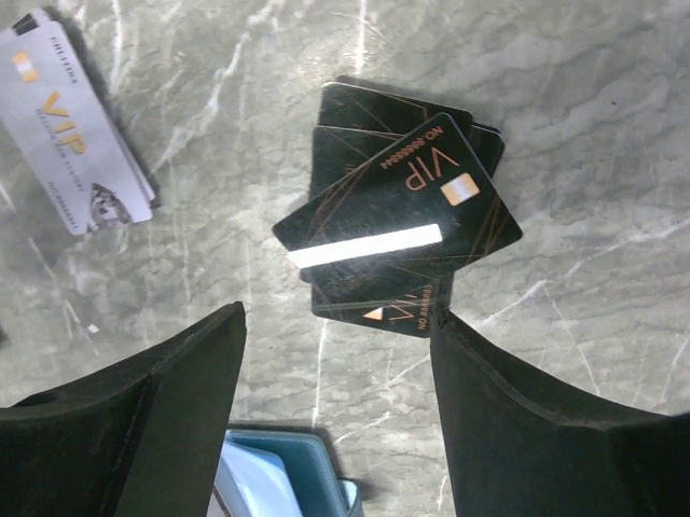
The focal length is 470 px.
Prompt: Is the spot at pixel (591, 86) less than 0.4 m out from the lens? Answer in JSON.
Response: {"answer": true}

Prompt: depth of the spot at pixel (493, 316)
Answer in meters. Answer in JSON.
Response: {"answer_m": 0.196}

